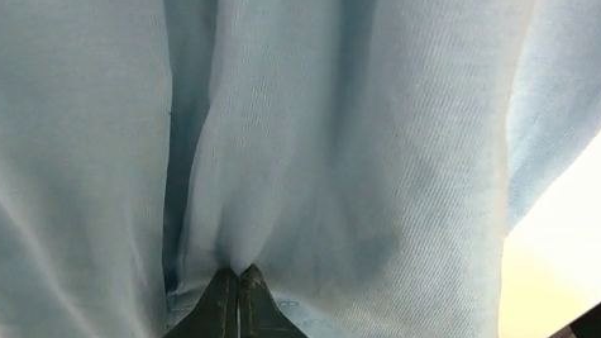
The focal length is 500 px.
Projected onto the approach axis, the distance from the fingertips to the cloth @ (357, 104) comes to 1.2 cm.
With the gripper as reference, the cloth @ (357, 104) sits to the right.
